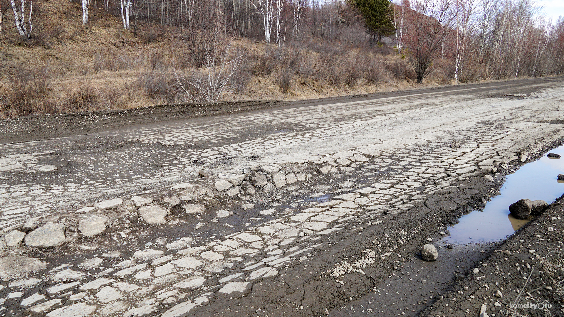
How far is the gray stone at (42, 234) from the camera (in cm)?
290.6
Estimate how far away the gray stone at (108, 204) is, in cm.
337.7
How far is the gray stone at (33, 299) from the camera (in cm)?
223.0
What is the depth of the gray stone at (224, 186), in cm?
404.7
